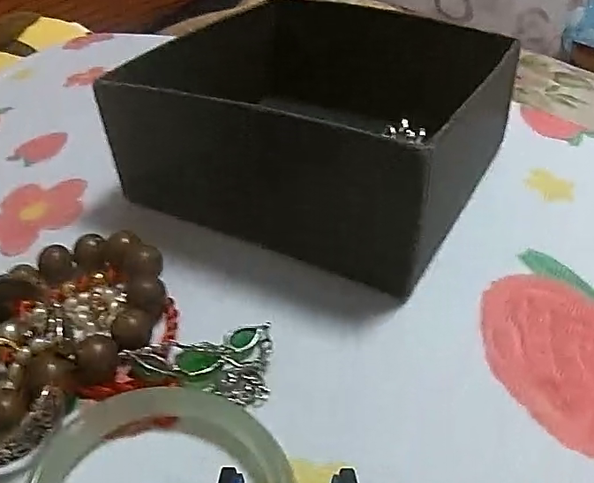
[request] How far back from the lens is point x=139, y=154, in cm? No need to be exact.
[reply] 20 centimetres
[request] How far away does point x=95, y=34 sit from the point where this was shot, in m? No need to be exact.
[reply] 0.45 metres
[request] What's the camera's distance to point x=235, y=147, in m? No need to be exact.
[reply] 0.17 metres
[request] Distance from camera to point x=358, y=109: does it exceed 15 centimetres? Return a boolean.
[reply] true
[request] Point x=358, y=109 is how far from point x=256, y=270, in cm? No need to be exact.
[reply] 13 centimetres
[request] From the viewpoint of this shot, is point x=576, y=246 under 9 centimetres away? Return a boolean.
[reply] false
